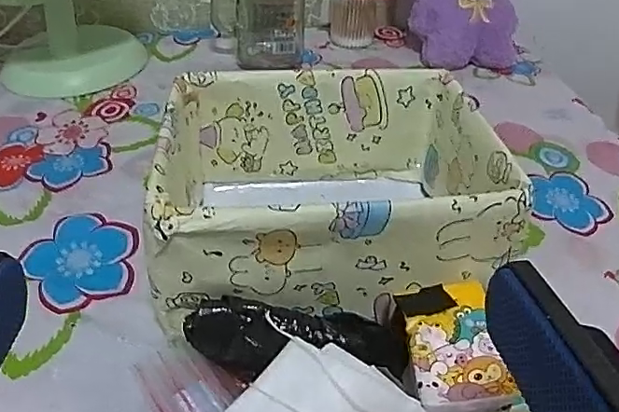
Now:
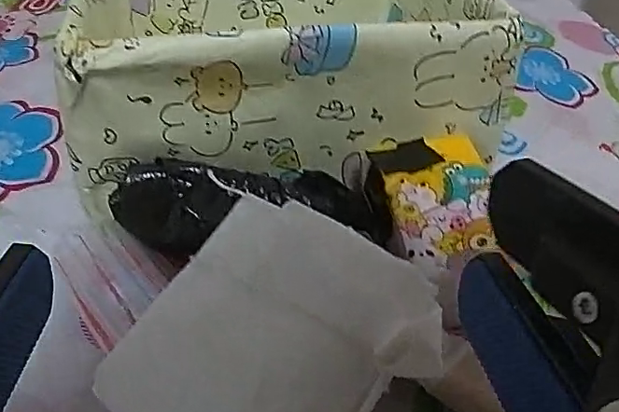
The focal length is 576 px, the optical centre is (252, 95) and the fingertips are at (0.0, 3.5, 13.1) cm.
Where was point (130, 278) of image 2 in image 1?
[197, 387]
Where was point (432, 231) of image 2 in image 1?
[439, 366]
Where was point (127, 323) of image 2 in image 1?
out of view
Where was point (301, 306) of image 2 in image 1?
out of view
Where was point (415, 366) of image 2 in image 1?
out of view
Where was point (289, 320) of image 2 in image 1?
out of view
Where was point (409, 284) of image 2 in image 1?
out of view
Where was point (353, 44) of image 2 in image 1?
[387, 217]
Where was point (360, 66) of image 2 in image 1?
[393, 232]
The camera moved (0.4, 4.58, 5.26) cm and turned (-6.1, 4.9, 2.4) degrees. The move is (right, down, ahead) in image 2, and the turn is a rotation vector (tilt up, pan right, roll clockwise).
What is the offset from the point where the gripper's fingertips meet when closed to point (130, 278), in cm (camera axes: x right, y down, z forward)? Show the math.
In image 1: (197, 387)
Lens distortion: too large to triangulate
Estimated depth ≈ 20.9 cm
Right of the camera ≈ -4.7 cm
Down from the camera ≈ 7.0 cm
Offset = (right, down, depth) - fingertips = (-4.7, 7.0, 20.9) - (0.0, 3.5, 13.1) = (-4.7, 3.5, 7.8) cm
If I closed now, would that point be between the fingertips? no
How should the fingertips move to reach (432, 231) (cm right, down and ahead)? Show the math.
In image 1: (439, 366)
Lens distortion: too large to triangulate
Estimated depth ≈ 20.1 cm
Right of the camera ≈ 6.6 cm
Down from the camera ≈ 5.0 cm
Offset = (right, down, depth) - fingertips = (6.6, 5.0, 20.1) - (0.0, 3.5, 13.1) = (6.6, 1.5, 7.0) cm
If I closed now, would that point be between the fingertips? no
